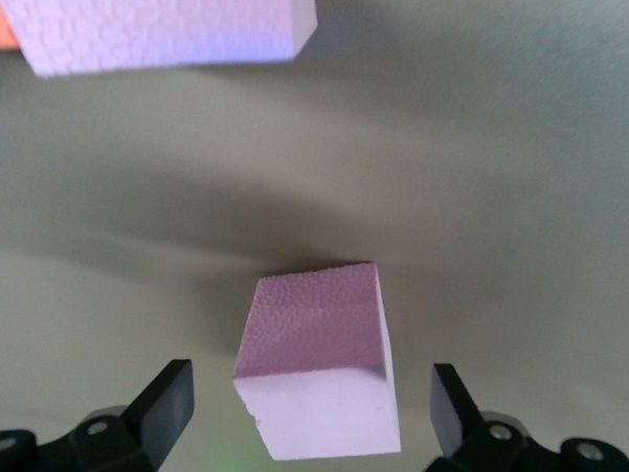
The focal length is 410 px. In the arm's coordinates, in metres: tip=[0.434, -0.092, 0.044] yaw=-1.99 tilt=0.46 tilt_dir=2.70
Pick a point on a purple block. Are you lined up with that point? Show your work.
Purple block: pixel (75, 22)
Spot straight below the gripper: (312, 383)
Gap right in the picture ≈ -0.042 m
Gap up in the picture ≈ 0.133 m
Picture right, in the arm's axes = (cos(yaw), sin(yaw)) = (cos(-1.99), sin(-1.99)) = (-0.407, -0.913)
Picture up, in the arm's axes = (-sin(yaw), cos(yaw)) = (0.913, -0.407)
Move = gap right × picture right + gap up × picture up = -0.042 × (-0.407, -0.913) + 0.133 × (0.913, -0.407) = (0.139, -0.016) m
Target = tip + move = (0.434, -0.092) + (0.139, -0.016) = (0.573, -0.108) m
Length of the move = √(0.139² + (-0.016)²) = 0.140 m
Lined up (within 0.02 m)? 0.140 ≥ 0.02, so no
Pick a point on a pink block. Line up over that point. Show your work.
Pink block: pixel (312, 380)
Spot straight below the gripper: (312, 383)
Gap right in the picture ≈ 0.001 m
Gap up in the picture ≈ 0.012 m
Picture right, in the arm's axes = (cos(yaw), sin(yaw)) = (cos(-1.99), sin(-1.99)) = (-0.407, -0.913)
Picture up, in the arm's axes = (-sin(yaw), cos(yaw)) = (0.913, -0.407)
Move = gap right × picture right + gap up × picture up = 0.001 × (-0.407, -0.913) + 0.012 × (0.913, -0.407) = (0.011, -0.006) m
Target = tip + move = (0.434, -0.092) + (0.011, -0.006) = (0.445, -0.098) m
Length of the move = √(0.011² + (-0.006)²) = 0.013 m
Already lined up (within 0.02 m)? 0.013 < 0.02, so yes
